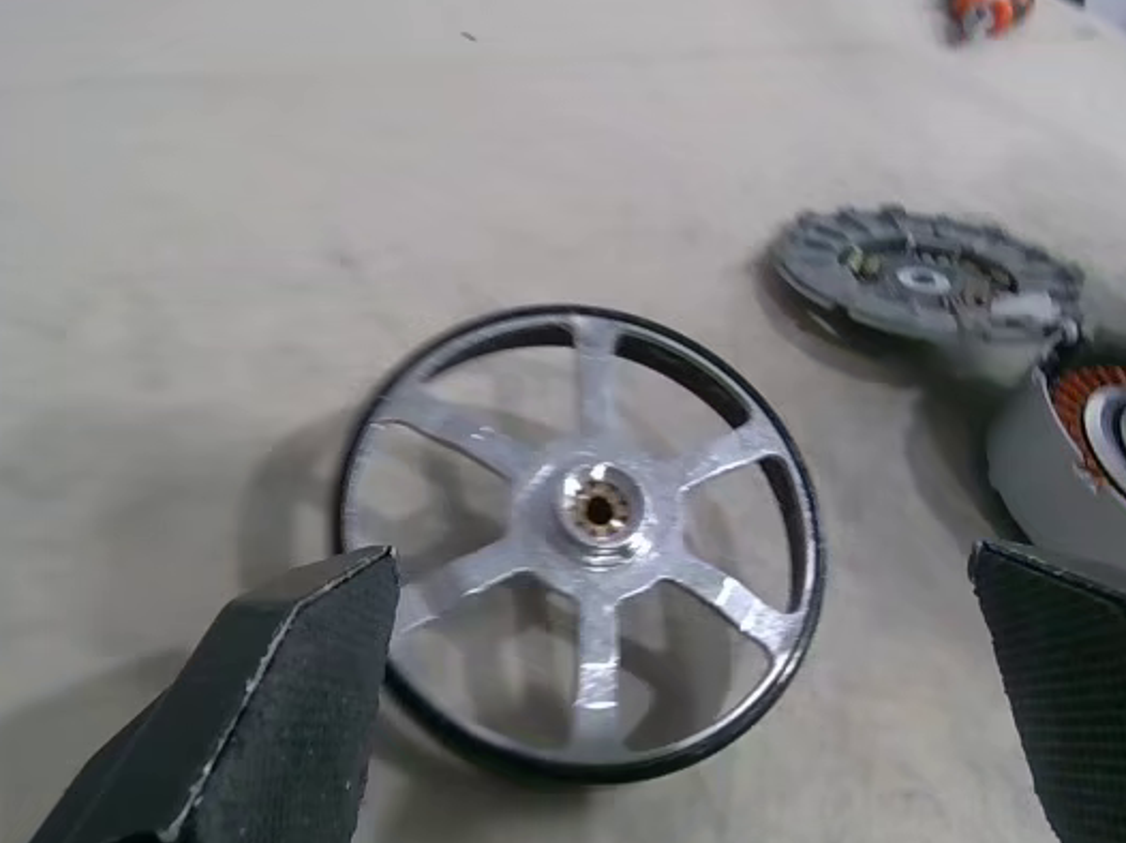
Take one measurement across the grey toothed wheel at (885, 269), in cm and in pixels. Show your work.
Physical span: about 9.0 cm
Opposite edges: (773, 249), (1075, 303)
Span in the image = sqrt((1075 - 773)^2 + (303 - 249)^2) = 307 px
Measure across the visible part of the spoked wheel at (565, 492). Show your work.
Physical span: about 8.9 cm
Opposite edges: (504, 313), (663, 774)
Span in the image = sqrt((663 - 504)^2 + (774 - 313)^2) = 488 px
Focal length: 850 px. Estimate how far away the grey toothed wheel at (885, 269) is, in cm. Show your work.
Distance = focal length * physical span / span in the image = 850 * 9.0 / 307 = 24.9 cm
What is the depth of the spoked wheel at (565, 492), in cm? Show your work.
Distance = focal length * physical span / span in the image = 850 * 8.9 / 488 = 15.5 cm
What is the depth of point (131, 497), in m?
0.156
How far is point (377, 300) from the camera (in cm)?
21.0
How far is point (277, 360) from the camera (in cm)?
18.8
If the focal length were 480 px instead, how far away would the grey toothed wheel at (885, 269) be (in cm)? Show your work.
Distance = focal length * physical span / span in the image = 480 * 9.0 / 307 = 14.1 cm
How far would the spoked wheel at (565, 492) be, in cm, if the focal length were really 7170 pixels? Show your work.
Distance = focal length * physical span / span in the image = 7170 * 8.9 / 488 = 130.8 cm
